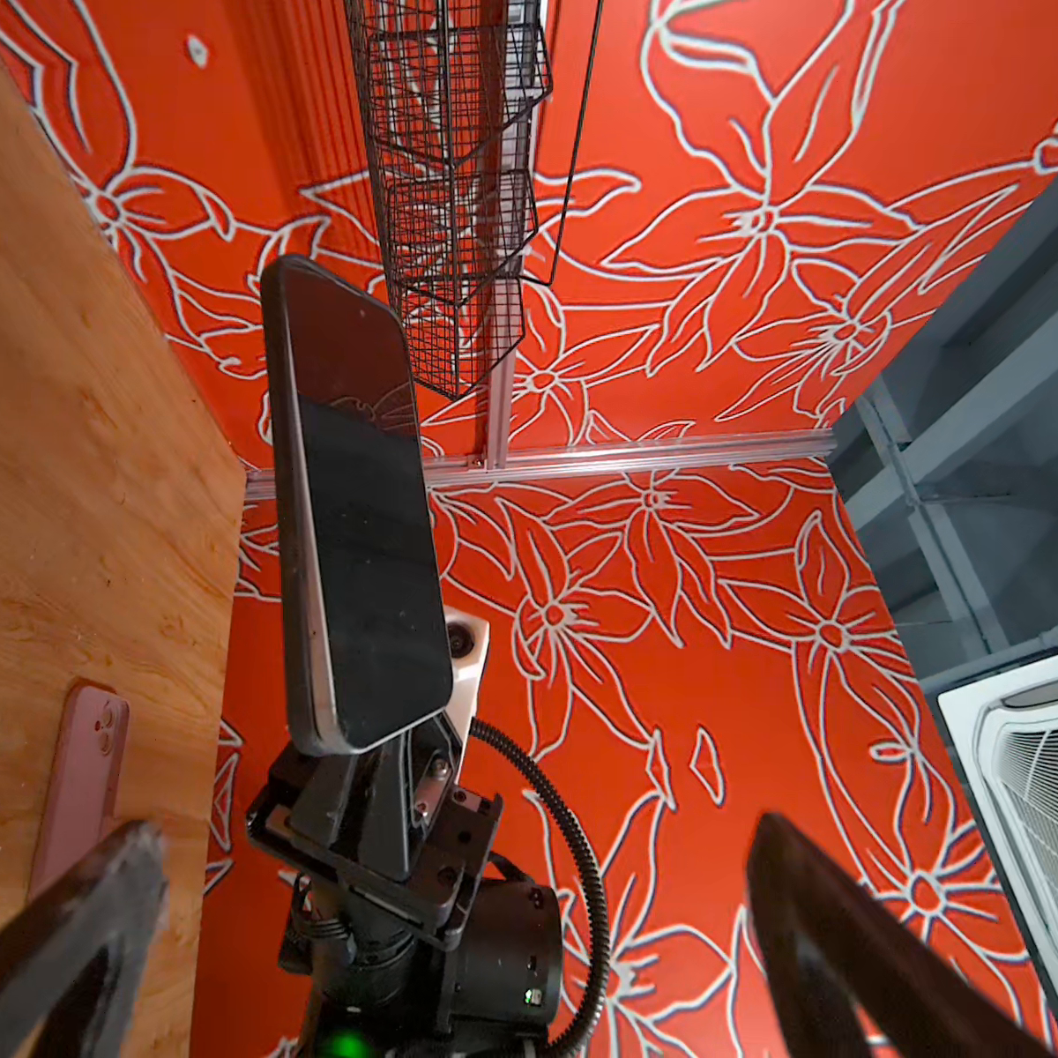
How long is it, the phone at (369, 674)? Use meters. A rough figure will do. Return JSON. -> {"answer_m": 0.15}
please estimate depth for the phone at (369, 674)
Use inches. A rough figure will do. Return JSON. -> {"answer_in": 7}
